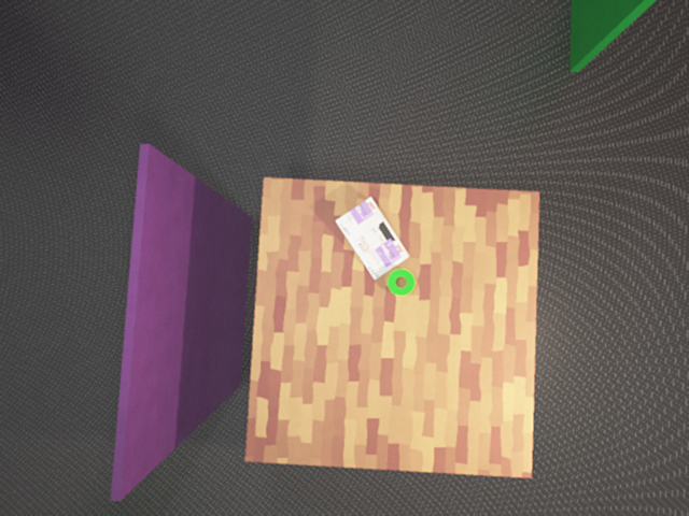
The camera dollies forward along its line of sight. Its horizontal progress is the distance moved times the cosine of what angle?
87°
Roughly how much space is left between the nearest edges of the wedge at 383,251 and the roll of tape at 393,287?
0.01 m
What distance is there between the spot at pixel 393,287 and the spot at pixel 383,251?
0.10 m
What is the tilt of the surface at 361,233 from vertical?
80°
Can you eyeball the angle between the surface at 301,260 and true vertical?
90°
